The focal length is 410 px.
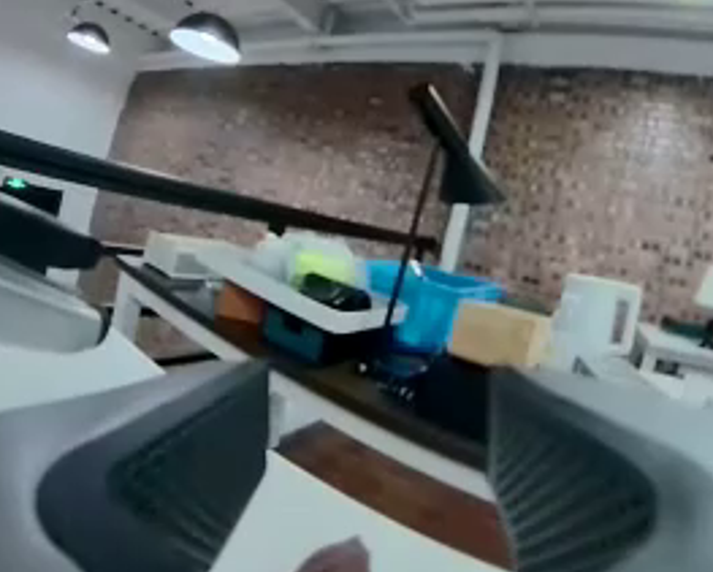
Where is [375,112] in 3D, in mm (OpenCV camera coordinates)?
(157, -1446, 3208)

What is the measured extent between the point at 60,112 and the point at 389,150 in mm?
4645

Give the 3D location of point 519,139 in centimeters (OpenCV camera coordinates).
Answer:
(113.8, -97.5, 257.3)

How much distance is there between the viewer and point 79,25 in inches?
137.91

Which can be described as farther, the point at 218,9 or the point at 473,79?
the point at 218,9

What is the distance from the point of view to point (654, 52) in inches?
79.40

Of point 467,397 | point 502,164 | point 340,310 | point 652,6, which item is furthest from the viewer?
point 502,164

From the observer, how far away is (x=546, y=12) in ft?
6.799

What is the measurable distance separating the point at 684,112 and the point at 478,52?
1536 mm

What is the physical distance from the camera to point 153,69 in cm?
519.3

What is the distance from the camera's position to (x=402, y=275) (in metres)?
0.684

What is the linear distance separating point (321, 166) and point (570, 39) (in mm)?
2299

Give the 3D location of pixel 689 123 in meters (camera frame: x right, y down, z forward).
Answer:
(2.109, -0.894, 1.974)

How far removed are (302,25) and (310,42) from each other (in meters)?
0.540

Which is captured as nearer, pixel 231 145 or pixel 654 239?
pixel 654 239

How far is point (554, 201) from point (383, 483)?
1.943m

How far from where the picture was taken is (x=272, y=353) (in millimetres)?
692

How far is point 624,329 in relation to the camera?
93.1cm

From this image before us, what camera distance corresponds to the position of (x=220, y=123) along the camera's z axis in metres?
4.283

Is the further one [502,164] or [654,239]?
[502,164]

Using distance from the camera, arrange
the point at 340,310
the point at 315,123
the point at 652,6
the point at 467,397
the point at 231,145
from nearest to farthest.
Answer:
the point at 467,397
the point at 340,310
the point at 652,6
the point at 315,123
the point at 231,145

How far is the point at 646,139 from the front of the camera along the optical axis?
2133 millimetres

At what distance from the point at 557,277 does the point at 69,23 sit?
6309mm
